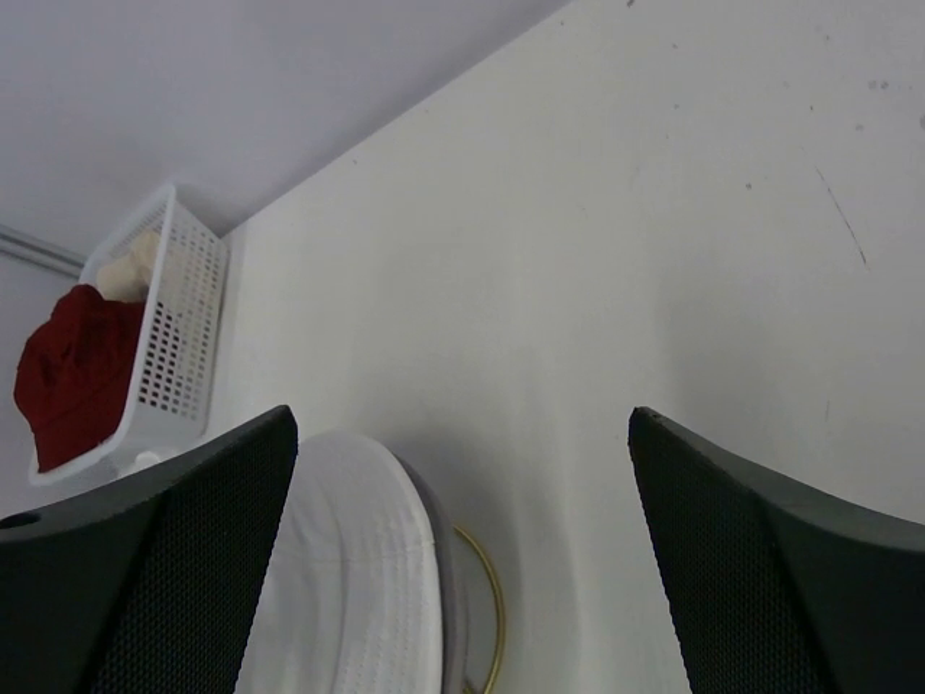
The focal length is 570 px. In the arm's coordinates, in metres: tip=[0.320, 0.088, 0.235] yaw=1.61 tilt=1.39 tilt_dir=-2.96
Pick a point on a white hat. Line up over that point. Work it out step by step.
White hat: pixel (349, 620)
Where the gripper would land: (718, 518)
Error right in the picture ~ -0.124 m
Error up in the picture ~ -0.048 m
Picture right, in the arm's axes = (cos(yaw), sin(yaw)) = (cos(1.61), sin(1.61)) = (-0.039, 0.999)
Picture up, in the arm's axes = (-sin(yaw), cos(yaw)) = (-0.999, -0.039)
Move = error right * picture right + error up * picture up = -0.124 * (-0.039, 0.999) + (-0.048) * (-0.999, -0.039) = (0.053, -0.122) m
New position = tip + move = (0.320, 0.088) + (0.053, -0.122) = (0.373, -0.034) m
Distance to move = sqrt(0.053**2 + (-0.122)**2) = 0.133 m
Lined up already (within 0.02 m)? 0.133 >= 0.02, so no
